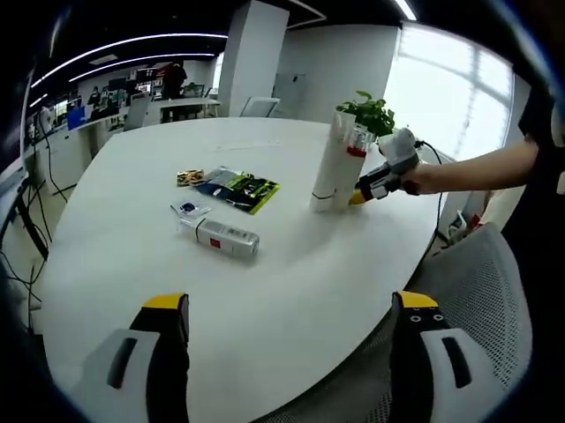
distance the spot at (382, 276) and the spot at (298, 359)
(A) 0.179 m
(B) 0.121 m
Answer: (A)
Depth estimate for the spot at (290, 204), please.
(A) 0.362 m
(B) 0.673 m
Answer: (A)
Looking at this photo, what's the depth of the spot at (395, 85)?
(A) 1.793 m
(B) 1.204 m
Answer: (A)
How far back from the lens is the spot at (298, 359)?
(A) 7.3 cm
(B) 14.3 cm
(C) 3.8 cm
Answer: (B)
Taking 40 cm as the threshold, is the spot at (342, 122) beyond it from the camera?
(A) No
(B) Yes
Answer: (A)
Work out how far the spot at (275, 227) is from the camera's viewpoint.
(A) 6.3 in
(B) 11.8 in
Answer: (B)
